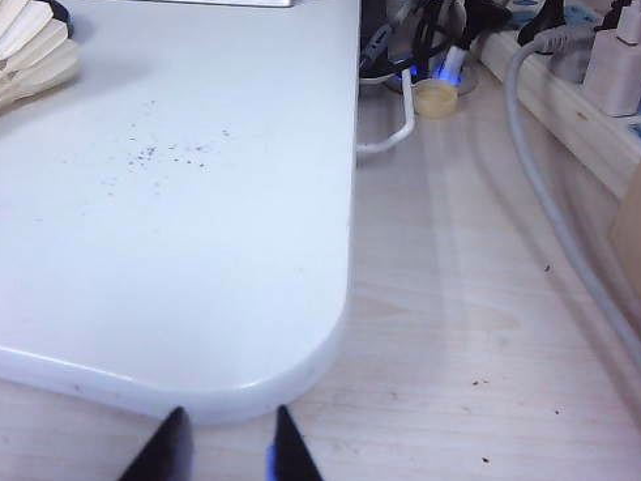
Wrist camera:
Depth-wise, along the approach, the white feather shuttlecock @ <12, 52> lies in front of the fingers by 22.2 centimeters.
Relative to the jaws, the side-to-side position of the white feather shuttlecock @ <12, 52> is 13.5 centimeters to the left.
